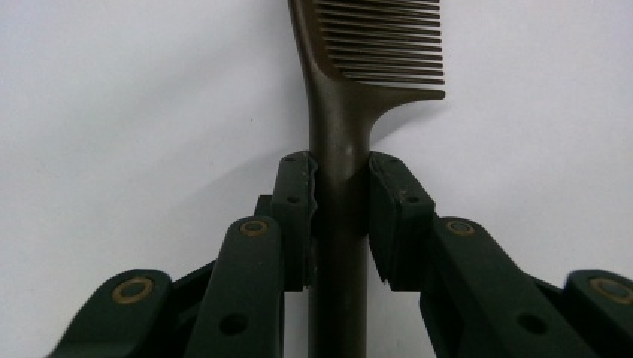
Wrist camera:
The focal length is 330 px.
range the surface at (x=538, y=276) to the surface at (x=148, y=172): 143 mm
nearer item, the surface at (x=148, y=172) vs the surface at (x=363, y=93): the surface at (x=363, y=93)
the surface at (x=538, y=276) distance from viewpoint: 113 mm
